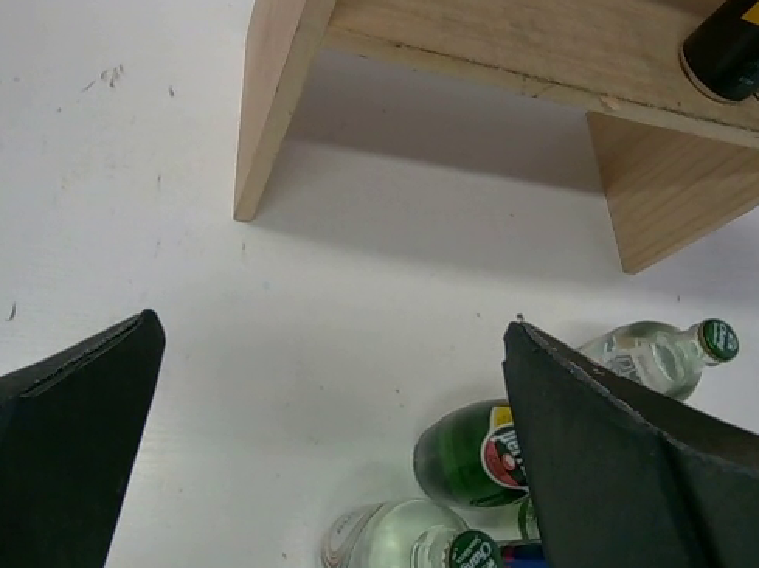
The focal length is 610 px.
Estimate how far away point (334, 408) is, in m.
0.448
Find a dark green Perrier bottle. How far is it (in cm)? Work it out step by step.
Pixel: (466, 458)
Edge pixels: (457, 412), (476, 506)
Size in pixels = √((476 − 457)² + (506 − 412)²) = 96 px
Physical size ≈ 6.0 cm
Distance = focal length × physical size ÷ size in pixels = 610 × 6.0 ÷ 96 = 38.1 cm
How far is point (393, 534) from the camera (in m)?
0.311
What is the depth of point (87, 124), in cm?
47.6
